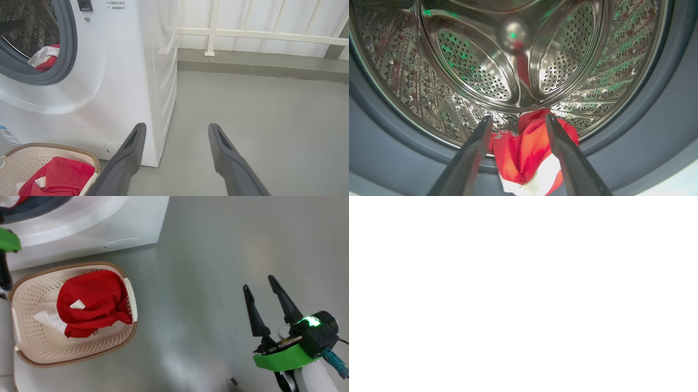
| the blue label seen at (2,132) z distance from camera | 52.0 cm |
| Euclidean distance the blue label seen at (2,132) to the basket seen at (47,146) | 27.1 cm |
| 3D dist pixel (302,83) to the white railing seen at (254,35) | 42.4 cm |
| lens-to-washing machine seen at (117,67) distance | 30.3 cm |
